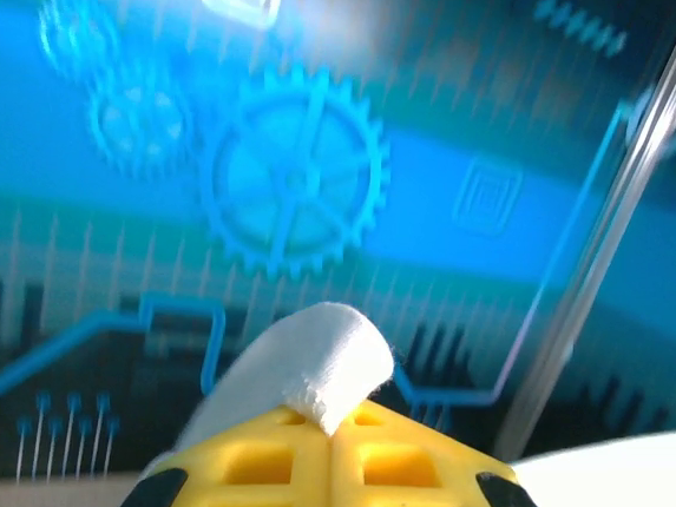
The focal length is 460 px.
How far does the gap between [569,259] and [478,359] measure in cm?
25.4

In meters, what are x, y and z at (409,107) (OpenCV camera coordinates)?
(0.101, -0.206, 0.652)

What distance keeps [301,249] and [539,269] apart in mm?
469

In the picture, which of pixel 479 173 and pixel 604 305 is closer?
pixel 479 173

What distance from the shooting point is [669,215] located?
78.0cm

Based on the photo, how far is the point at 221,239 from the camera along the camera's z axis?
0.616 m

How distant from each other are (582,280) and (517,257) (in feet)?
0.523

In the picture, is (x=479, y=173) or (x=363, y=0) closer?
(x=363, y=0)

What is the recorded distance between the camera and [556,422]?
35.78 inches

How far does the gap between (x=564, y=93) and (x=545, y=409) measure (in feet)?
1.987

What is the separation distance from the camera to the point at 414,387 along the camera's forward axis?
84.5 centimetres

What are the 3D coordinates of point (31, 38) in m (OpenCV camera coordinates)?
(-0.319, -0.224, 0.462)

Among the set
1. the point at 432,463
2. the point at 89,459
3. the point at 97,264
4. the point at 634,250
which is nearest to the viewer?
the point at 432,463

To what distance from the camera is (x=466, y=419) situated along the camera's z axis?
3.048 feet

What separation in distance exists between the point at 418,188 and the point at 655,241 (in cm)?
43.9

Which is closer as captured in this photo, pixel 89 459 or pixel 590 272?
pixel 89 459

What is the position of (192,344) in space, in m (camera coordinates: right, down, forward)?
(-0.208, 0.131, 0.651)

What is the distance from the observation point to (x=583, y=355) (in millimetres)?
880

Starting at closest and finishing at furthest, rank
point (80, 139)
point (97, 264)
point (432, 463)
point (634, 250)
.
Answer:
1. point (432, 463)
2. point (80, 139)
3. point (97, 264)
4. point (634, 250)

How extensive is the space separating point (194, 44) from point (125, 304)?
33.8 centimetres

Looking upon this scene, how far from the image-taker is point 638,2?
2.406 feet

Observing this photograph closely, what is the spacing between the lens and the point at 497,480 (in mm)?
62

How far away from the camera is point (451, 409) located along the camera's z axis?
2.962ft
